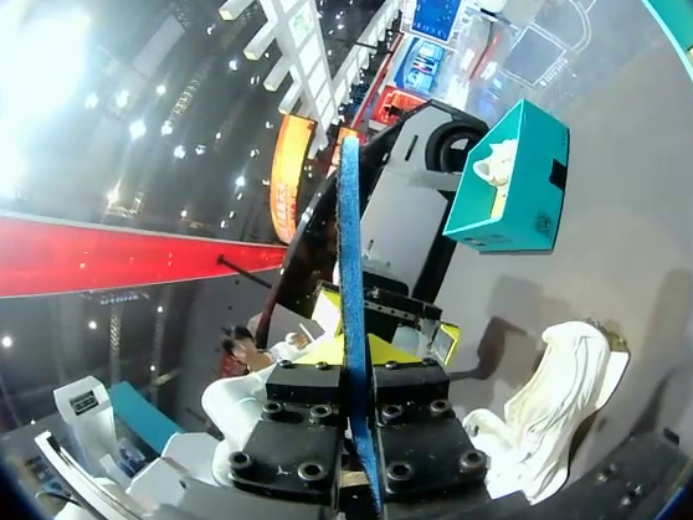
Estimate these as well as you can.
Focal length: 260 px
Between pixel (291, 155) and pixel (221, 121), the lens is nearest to pixel (221, 121).
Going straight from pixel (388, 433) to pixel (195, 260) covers 685 centimeters.
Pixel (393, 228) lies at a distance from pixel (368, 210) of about 32 centimeters.
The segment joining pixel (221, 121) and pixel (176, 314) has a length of 510 centimeters.
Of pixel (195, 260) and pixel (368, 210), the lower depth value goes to pixel (368, 210).
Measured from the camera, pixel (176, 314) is 597 centimeters away.
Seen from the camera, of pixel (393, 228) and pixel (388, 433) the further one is pixel (393, 228).
